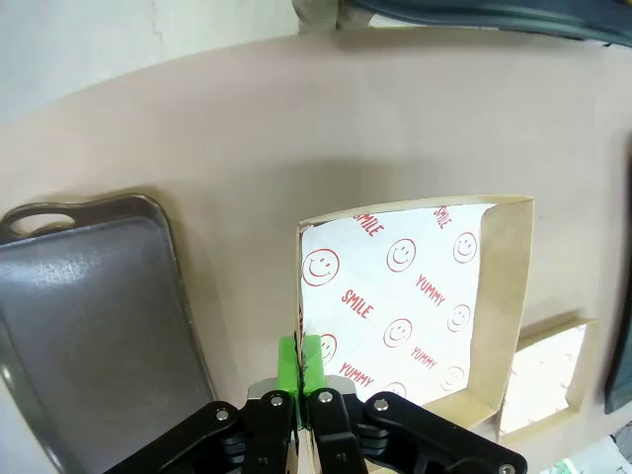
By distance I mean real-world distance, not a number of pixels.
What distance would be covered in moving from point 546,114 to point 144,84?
14.43 inches

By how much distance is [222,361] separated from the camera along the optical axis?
0.316 metres

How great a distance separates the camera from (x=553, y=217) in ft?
0.987

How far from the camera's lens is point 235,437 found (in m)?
0.088

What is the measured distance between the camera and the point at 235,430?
0.089m

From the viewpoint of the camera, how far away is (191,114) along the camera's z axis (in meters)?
0.266

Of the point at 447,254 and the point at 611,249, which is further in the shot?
the point at 611,249

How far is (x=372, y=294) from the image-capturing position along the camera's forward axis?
0.170 meters

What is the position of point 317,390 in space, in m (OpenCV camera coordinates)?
(0.002, 0.045, 0.104)

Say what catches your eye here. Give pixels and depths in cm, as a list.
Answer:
- box (415, 296): 18.3 cm

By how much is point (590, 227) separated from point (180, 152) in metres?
0.416

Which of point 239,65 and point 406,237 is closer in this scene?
point 406,237

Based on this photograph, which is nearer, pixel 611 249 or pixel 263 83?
pixel 263 83

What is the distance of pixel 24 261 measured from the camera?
281mm

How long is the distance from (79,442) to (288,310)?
0.334m

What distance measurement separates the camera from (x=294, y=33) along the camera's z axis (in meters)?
0.255

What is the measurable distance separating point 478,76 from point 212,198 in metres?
0.253

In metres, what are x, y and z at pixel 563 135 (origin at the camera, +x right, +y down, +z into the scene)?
(0.251, -0.107, 0.282)
